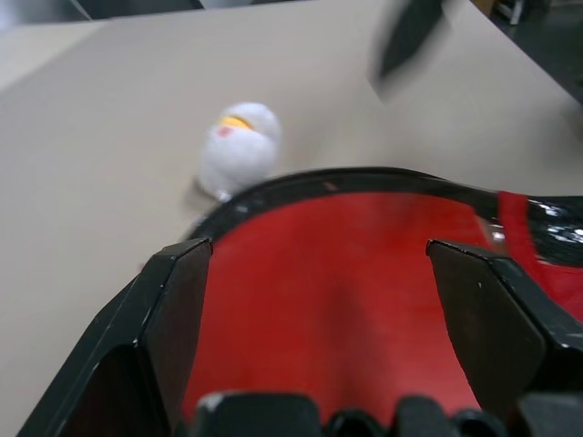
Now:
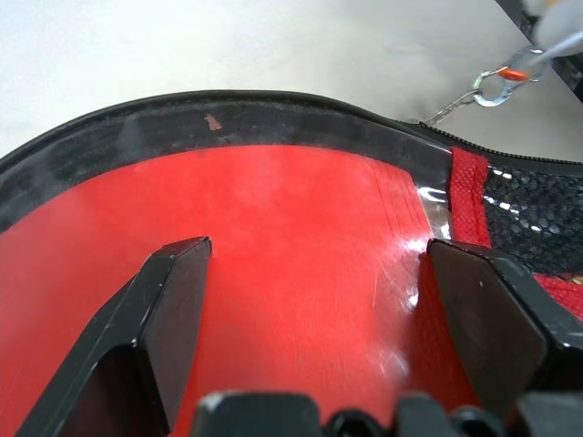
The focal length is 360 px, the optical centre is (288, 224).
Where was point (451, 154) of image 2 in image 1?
[498, 194]
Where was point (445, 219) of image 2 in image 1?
[500, 238]
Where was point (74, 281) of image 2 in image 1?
[260, 281]
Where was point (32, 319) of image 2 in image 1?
[240, 300]
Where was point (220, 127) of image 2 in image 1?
[335, 187]
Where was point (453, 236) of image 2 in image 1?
[507, 249]
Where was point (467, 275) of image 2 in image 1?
on the gripper
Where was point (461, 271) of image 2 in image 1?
on the gripper
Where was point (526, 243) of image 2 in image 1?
[565, 252]
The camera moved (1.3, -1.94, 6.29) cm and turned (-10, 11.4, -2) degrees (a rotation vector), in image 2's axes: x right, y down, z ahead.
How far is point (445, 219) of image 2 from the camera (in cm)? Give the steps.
In image 1: (500, 238)
Lens distortion: small
Corrected for the turn = (500, 238) rotated by (10, -11.4, 2) degrees = (414, 182)
Disparity in y = 182 - 219 = -37 px
Pixels from centre = 182 - 224 = -42 px
Depth = (focal length * move down - pixels from centre * move ahead) / disparity = (360 * (-1.94) - (-42) * 6.29) / (-37) = (-698.4 - (-264.18)) / (-37) = -434.22 / (-37) = 11.7 cm
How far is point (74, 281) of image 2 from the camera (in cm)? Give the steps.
In image 1: (260, 281)
Lens distortion: small
Corrected for the turn = (260, 281) rotated by (10, -11.4, 2) degrees = (186, 216)
Disparity in x = 186 - 74 = 112 px
Pixels from centre = 186 - 288 = -102 px
Depth = (focal length * move right - pixels from centre * move ahead) / disparity = (360 * 1.3 - (-102) * 6.29) / 112 = (468 - (-641.58)) / 112 = 1109.58 / 112 = 9.9 cm
